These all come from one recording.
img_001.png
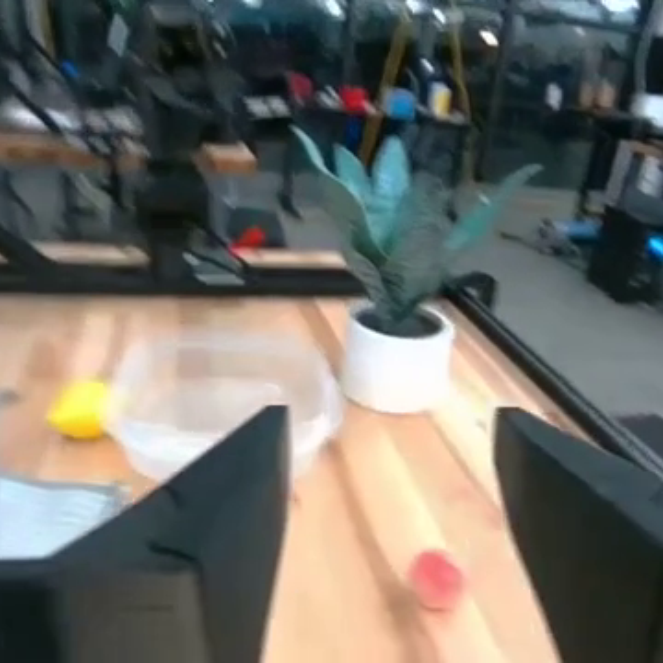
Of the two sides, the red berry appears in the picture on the right.
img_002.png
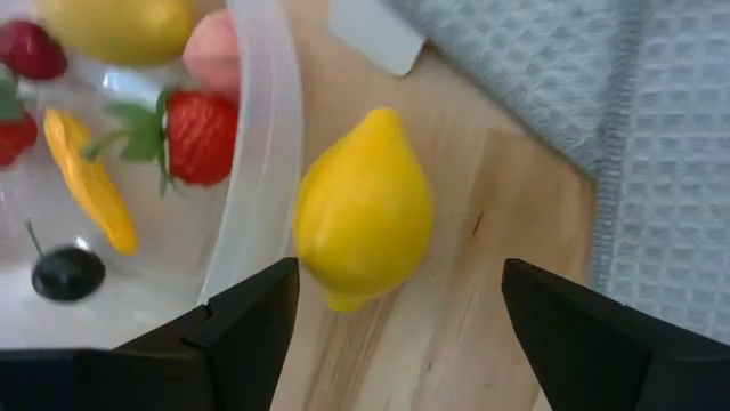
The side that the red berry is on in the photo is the left.
